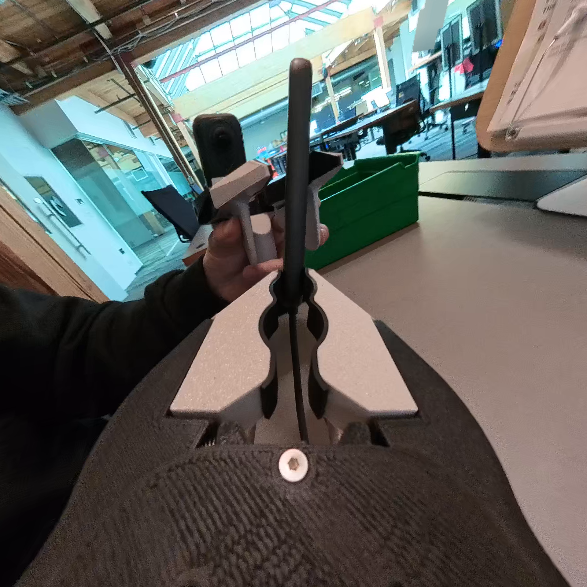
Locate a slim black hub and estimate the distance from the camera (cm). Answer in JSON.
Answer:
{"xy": [297, 165], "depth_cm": 11.7}

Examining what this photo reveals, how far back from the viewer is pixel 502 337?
0.634 ft

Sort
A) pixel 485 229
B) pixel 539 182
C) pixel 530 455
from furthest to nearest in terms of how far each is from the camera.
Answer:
pixel 539 182, pixel 485 229, pixel 530 455

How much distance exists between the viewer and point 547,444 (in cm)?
13.4

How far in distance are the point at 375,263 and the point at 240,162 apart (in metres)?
0.221

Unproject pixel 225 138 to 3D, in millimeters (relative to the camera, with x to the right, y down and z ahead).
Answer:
(-65, -148, 235)

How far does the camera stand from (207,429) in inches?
2.37

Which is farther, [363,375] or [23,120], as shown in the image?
[23,120]

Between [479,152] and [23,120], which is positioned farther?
[23,120]

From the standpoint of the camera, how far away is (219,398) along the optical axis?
0.066m

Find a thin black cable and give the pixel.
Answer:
[298, 381]

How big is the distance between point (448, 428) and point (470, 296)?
0.224 meters

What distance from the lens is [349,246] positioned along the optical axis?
39.9 cm

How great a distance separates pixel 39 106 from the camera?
390.8 cm

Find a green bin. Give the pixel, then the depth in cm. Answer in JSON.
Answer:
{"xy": [365, 206], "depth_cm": 36.8}

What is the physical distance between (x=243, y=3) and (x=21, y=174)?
4231 millimetres

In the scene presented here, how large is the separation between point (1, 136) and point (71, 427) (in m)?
5.399

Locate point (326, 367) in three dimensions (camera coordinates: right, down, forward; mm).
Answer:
(10, 23, 75)

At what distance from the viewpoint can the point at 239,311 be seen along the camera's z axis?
0.098 metres

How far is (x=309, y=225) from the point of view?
0.182 metres
